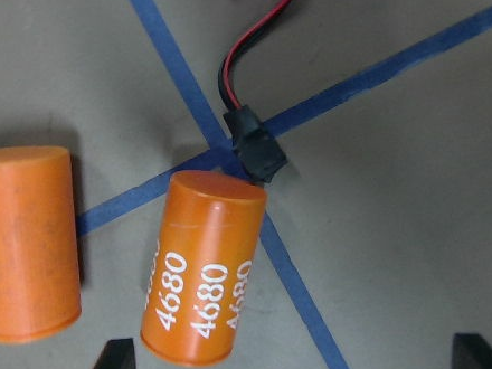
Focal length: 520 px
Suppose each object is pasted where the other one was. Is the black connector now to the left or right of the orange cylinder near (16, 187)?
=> Left.
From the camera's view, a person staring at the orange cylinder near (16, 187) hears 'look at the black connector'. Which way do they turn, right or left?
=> Right.
